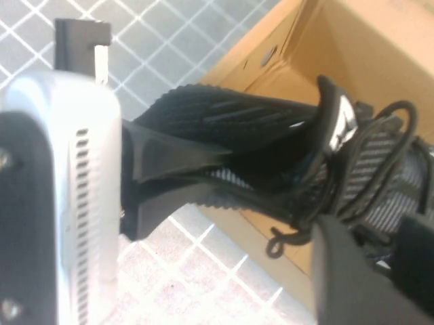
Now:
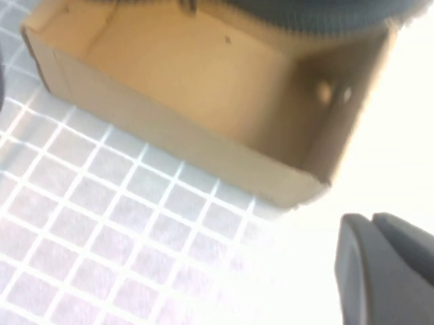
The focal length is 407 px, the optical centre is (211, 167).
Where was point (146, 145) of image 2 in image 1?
[247, 256]
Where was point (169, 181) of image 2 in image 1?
[263, 306]
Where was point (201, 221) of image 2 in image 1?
out of view
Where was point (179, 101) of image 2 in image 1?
hidden
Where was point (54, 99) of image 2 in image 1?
hidden
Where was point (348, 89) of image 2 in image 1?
out of view
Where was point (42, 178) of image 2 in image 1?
[133, 268]
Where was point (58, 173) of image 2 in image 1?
[150, 267]
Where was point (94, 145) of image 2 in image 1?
[193, 244]
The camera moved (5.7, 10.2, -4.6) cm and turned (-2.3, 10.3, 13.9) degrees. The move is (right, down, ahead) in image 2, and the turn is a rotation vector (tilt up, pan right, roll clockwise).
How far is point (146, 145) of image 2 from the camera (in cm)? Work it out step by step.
Same point in image 1: (247, 256)
Lens distortion: small
Corrected for the turn = (247, 256) rotated by (2.3, -10.3, -13.9) degrees = (193, 237)
Shift in y = 237 - 145 = 92 px
Pixels from centre = 237 - 167 = 70 px
Depth = (focal length * move down - pixels from centre * move ahead) / shift = (407 * 10.2 - 70 * (-4.6)) / 92 = (4151.4 - (-322)) / 92 = 4473.4 / 92 = 48.6 cm
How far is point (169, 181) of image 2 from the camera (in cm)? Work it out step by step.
Same point in image 1: (263, 306)
Lens distortion: small
Corrected for the turn = (263, 306) rotated by (2.3, -10.3, -13.9) degrees = (219, 279)
Shift in y = 279 - 181 = 98 px
Pixels from centre = 279 - 167 = 112 px
Depth = (focal length * move down - pixels from centre * move ahead) / shift = (407 * 10.2 - 112 * (-4.6)) / 98 = (4151.4 - (-515.2)) / 98 = 4666.6 / 98 = 47.6 cm
